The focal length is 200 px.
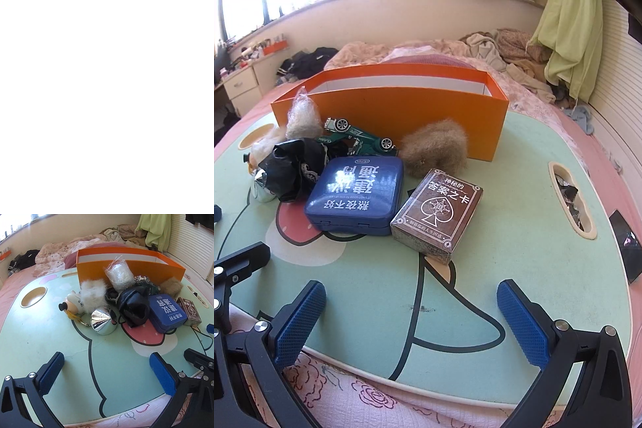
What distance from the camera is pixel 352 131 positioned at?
15.8 cm

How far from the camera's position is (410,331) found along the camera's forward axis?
102 millimetres

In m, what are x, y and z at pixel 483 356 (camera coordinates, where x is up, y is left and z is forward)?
(-0.081, -0.034, 0.093)

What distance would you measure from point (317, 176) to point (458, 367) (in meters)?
0.171

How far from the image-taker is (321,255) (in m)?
0.128

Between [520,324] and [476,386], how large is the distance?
0.150 feet

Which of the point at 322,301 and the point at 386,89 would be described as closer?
the point at 322,301

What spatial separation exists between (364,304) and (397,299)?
0.020 m

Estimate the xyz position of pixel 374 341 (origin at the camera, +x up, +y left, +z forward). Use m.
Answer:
(-0.072, 0.029, 0.096)

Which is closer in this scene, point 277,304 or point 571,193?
point 277,304

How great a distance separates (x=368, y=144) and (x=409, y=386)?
185mm

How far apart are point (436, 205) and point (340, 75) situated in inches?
10.51

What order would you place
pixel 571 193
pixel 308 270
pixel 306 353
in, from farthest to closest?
pixel 571 193
pixel 308 270
pixel 306 353

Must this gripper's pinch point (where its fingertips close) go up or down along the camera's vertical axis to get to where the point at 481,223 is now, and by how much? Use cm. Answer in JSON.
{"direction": "up", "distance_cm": 3.5}

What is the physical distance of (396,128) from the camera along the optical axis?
17.8cm

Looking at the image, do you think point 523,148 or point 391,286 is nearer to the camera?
point 391,286

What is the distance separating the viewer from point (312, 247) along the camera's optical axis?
0.131m

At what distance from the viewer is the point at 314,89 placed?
0.219 m

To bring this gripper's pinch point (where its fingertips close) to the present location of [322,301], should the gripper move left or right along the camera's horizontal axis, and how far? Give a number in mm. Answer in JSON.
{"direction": "left", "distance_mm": 55}

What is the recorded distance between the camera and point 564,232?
0.497 ft

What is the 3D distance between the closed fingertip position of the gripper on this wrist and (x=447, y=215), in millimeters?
46

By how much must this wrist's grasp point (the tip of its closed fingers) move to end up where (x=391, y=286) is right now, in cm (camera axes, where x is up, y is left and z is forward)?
(-0.3, 1.4, -0.9)

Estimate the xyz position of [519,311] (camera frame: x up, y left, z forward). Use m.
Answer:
(-0.047, -0.046, 0.085)

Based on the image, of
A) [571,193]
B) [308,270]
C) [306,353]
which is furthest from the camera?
[571,193]

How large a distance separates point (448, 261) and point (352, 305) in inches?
2.61

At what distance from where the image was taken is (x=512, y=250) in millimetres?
139

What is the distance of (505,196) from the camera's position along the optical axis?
0.561ft
